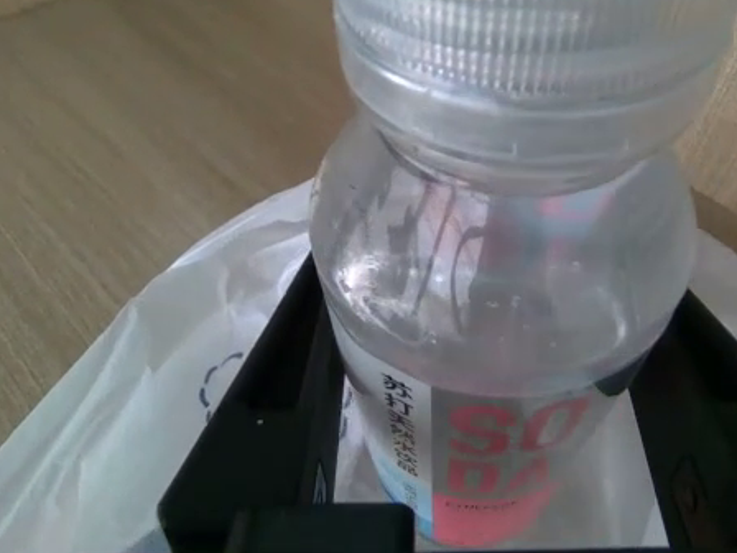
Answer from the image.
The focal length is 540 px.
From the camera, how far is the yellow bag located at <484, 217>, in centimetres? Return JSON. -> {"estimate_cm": null}
bag visible? Return JSON. -> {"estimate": true}
From the camera's point of view, is the spot at <237, 56> or the spot at <221, 379> farther away? Return JSON. -> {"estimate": "spot at <237, 56>"}
Compute the depth of the spot at <280, 7> in camera coordinates. [centimetres] Return JSON. -> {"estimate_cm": 41.2}
